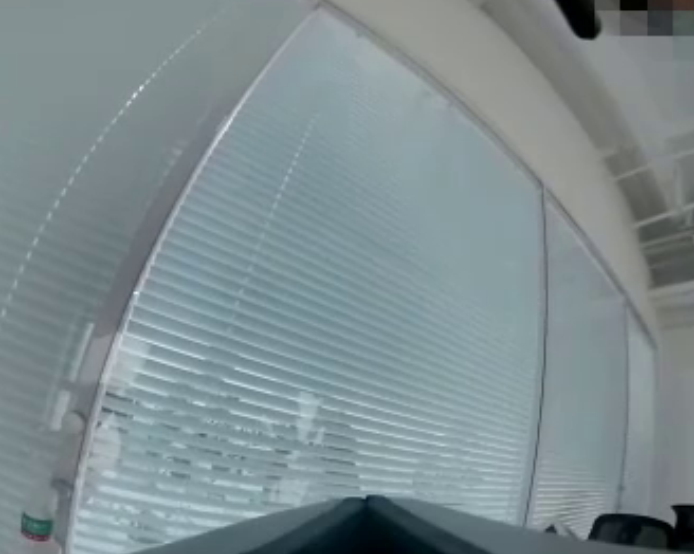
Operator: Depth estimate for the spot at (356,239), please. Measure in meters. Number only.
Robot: 0.701
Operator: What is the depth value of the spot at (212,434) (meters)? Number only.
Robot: 0.440
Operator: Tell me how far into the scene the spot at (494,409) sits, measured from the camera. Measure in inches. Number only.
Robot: 30.0
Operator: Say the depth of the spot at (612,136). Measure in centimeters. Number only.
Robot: 210.3
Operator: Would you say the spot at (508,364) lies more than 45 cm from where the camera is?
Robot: yep
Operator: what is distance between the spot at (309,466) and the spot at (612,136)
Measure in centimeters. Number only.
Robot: 311.8
